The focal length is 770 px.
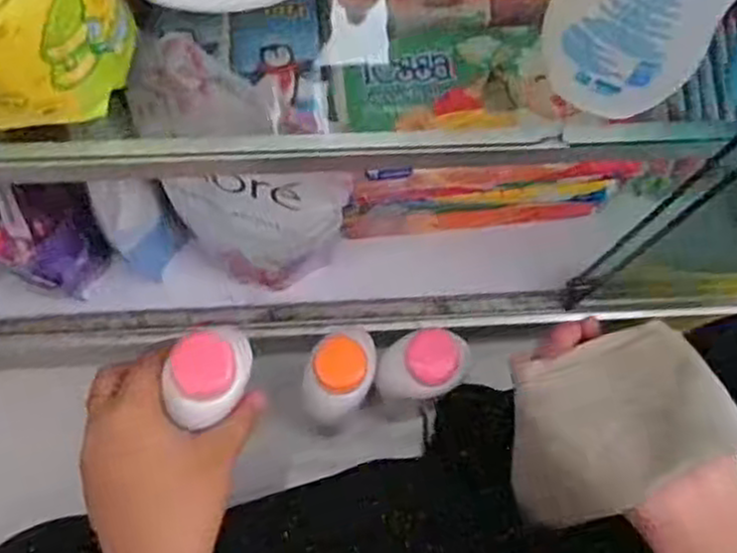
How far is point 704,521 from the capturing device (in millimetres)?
363

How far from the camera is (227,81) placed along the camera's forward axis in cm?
38.5

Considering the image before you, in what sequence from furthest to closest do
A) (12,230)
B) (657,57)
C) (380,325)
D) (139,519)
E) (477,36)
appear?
(380,325), (477,36), (12,230), (139,519), (657,57)

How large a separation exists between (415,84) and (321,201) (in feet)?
0.320

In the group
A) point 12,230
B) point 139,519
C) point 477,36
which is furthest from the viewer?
point 477,36

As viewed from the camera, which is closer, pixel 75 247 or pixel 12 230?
pixel 12 230

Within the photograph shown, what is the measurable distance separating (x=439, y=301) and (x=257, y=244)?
14.2 centimetres

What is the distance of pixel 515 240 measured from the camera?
1.906 ft

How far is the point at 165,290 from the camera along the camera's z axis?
0.553 meters

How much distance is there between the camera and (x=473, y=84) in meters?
0.475

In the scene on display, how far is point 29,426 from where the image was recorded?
0.597 metres

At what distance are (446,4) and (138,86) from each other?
19.4 cm

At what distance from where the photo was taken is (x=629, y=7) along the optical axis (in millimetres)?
286

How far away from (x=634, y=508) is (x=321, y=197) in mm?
234

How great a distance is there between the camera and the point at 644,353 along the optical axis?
0.407 m

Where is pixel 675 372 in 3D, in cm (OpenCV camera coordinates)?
(16.2, 5.1, 40.1)

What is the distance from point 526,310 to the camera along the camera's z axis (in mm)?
550

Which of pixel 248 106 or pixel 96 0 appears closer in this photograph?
pixel 96 0

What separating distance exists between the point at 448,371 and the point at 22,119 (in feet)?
0.887

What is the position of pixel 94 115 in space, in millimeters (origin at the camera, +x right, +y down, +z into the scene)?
(-120, -71, 339)

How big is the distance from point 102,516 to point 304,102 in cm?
25.7

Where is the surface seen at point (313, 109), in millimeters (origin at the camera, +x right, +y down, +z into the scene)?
(-33, -102, 468)

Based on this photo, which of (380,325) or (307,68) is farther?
(380,325)
